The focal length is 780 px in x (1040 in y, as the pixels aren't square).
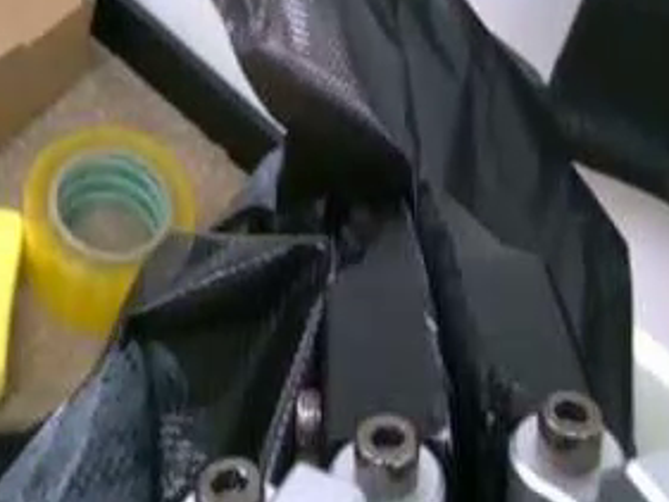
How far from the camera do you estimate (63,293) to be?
0.53 metres

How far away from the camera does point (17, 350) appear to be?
52.5cm

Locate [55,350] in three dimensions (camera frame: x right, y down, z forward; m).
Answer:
(-0.192, 0.051, 0.534)

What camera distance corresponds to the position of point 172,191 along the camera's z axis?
22.89 inches

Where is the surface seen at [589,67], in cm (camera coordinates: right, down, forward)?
(13.6, -7.4, 41.1)

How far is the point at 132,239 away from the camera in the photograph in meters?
0.59

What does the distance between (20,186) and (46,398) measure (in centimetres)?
15.2

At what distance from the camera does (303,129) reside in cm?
14.1

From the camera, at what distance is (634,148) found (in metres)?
0.42

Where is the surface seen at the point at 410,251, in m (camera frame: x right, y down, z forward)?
(0.012, 0.000, 0.120)

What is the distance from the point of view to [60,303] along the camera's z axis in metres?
0.54

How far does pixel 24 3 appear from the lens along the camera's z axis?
622mm

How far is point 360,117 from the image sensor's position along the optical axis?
13.6 cm

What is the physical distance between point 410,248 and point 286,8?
4.6cm
